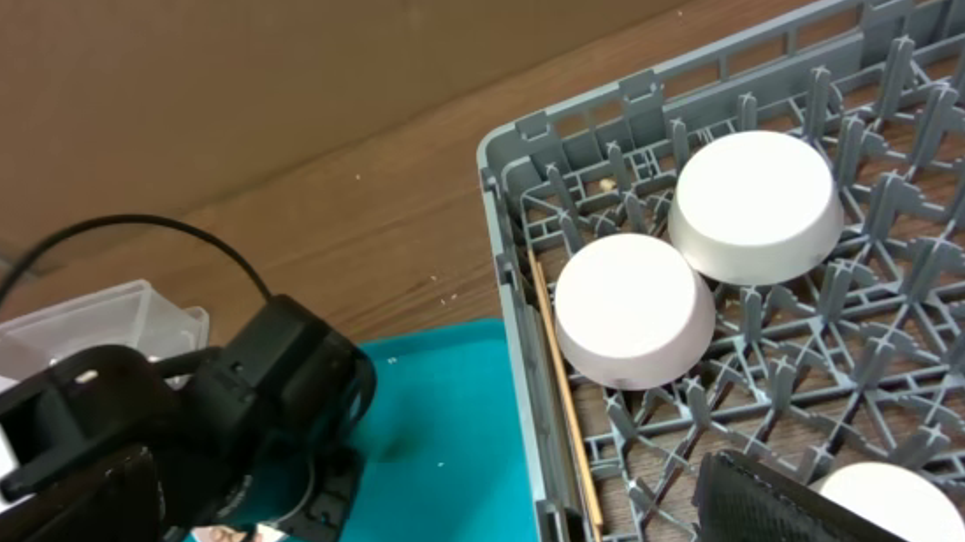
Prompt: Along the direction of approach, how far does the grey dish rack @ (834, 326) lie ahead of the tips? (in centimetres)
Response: 28.2 cm ahead.

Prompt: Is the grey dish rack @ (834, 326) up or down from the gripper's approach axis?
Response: You'd move down.

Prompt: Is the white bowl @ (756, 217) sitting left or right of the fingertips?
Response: It's right for the white bowl @ (756, 217).

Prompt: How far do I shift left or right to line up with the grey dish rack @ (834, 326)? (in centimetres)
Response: 28.8 cm to the right.

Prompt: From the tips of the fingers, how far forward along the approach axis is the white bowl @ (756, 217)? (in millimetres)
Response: 300 mm from the fingertips.

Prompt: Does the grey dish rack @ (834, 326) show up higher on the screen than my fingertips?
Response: Yes.

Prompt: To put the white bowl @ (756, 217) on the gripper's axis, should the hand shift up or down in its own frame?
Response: It's down in the gripper's frame.

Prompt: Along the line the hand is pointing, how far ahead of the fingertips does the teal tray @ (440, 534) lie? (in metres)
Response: The teal tray @ (440, 534) is 0.268 m ahead.

